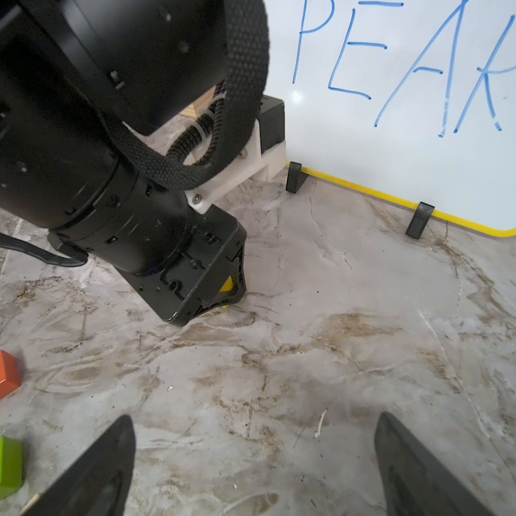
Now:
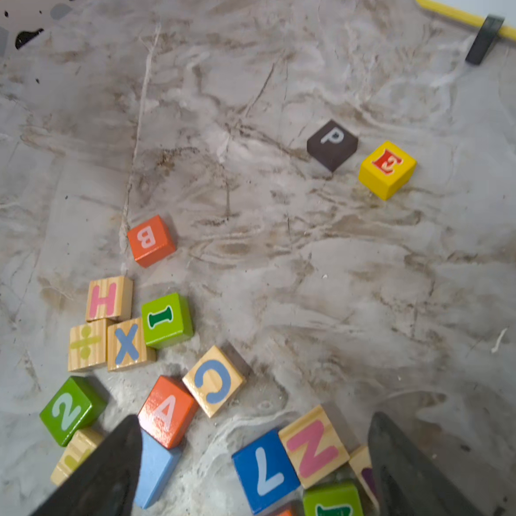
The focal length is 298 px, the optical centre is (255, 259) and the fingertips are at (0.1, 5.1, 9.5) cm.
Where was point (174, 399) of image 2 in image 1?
out of view
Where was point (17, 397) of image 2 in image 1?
out of view
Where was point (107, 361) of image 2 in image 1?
out of view
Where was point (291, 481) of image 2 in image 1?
out of view
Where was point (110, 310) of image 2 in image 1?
out of view
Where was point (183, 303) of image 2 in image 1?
[12, 448]
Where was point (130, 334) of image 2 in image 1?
out of view
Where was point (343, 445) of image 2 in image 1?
out of view
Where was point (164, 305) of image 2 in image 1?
out of view
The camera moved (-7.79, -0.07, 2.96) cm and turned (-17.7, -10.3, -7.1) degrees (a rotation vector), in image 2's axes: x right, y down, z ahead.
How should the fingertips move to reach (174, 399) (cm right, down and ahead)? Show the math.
In image 1: out of view, so can't triangulate
Depth by eye ≈ 18.9 cm
Right of the camera ≈ -5.1 cm
Down from the camera ≈ 8.3 cm
Offset = (right, down, depth) - fingertips = (-5.1, 8.3, 18.9) - (0.1, 5.1, 9.5) = (-5.2, 3.2, 9.4) cm
Between the fingers? no
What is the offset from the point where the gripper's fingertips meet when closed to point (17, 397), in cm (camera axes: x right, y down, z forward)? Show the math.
In image 1: out of view, so can't triangulate
Depth by eye ≈ 22.5 cm
Right of the camera ≈ -18.0 cm
Down from the camera ≈ 9.7 cm
Offset = (right, down, depth) - fingertips = (-18.0, 9.7, 22.5) - (0.1, 5.1, 9.5) = (-18.1, 4.6, 13.0) cm
Between the fingers? no
